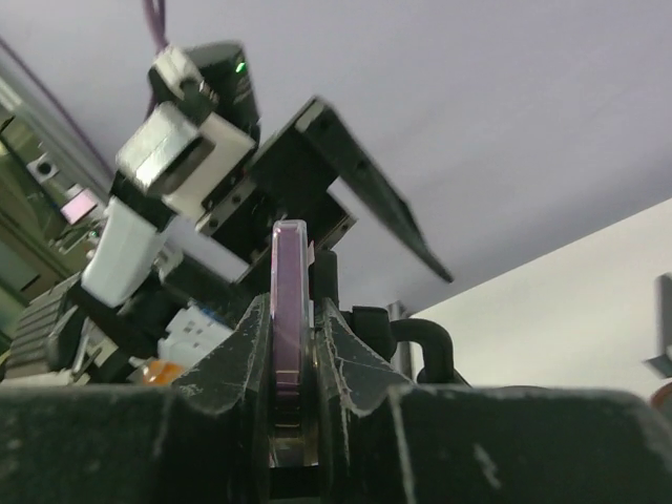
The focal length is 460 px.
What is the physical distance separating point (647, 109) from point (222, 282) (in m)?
0.660

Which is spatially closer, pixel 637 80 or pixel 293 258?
pixel 293 258

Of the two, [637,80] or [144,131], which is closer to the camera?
[144,131]

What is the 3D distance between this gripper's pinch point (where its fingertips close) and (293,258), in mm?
20

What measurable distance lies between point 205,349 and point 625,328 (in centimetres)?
49.0

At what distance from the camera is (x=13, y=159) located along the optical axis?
598mm

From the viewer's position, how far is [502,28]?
2.001ft

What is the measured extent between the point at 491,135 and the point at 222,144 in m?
0.536

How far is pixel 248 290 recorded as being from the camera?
0.927 ft

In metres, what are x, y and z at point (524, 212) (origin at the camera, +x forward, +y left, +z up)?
(0.747, -0.298, 0.063)

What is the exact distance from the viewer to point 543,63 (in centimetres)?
62.9

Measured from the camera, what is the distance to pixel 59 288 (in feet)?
2.479

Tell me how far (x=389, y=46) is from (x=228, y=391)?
64.0 cm

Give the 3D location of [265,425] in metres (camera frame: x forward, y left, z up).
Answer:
(0.091, 0.014, -0.035)

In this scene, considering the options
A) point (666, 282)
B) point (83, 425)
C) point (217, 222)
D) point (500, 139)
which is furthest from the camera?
point (500, 139)

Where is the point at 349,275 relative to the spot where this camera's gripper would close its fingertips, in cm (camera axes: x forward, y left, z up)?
(69.9, -3.6, -2.7)

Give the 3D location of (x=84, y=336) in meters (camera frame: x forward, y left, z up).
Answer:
(0.640, 0.372, -0.125)

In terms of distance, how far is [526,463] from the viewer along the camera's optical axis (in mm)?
32

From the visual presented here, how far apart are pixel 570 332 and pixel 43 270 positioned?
18.131 feet

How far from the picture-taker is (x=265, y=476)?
0.306 ft

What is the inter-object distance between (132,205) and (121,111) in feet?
1.378

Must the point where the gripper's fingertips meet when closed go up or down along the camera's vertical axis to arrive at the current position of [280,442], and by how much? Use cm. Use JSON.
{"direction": "down", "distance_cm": 2.8}

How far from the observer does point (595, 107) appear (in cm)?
65.5

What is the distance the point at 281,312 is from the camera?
122mm

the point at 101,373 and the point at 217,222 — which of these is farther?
the point at 101,373

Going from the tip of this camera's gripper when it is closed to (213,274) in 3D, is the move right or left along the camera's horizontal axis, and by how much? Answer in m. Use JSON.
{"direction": "left", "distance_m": 0.059}

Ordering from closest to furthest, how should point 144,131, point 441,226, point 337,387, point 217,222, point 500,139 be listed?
point 337,387 < point 144,131 < point 217,222 < point 500,139 < point 441,226
